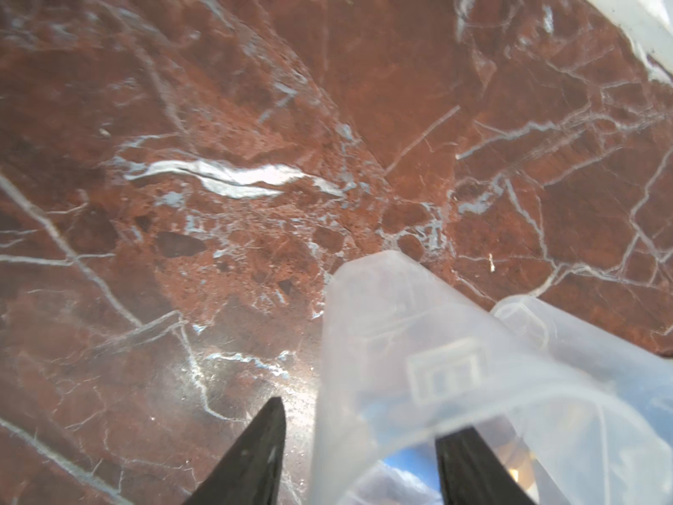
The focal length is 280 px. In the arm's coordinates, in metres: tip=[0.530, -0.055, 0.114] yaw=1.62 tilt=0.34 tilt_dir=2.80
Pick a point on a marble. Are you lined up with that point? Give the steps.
Marble: at (199, 150)
Where the gripper would land: (339, 307)
Gap right in the picture ≈ -0.081 m
Gap up in the picture ≈ 0.093 m
Picture right, in the arm's axes = (cos(yaw), sin(yaw)) = (cos(1.62), sin(1.62)) = (-0.049, 0.999)
Picture up, in the arm's axes = (-sin(yaw), cos(yaw)) = (-0.999, -0.049)
Move = gap right × picture right + gap up × picture up = -0.081 × (-0.049, 0.999) + 0.093 × (-0.999, -0.049) = (-0.089, -0.085) m
Target = tip + move = (0.530, -0.055) + (-0.089, -0.085) = (0.441, -0.140) m
Length of the move = √((-0.089)² + (-0.085)²) = 0.123 m
Lined up (within 0.02 m)? 0.123 ≥ 0.02, so no
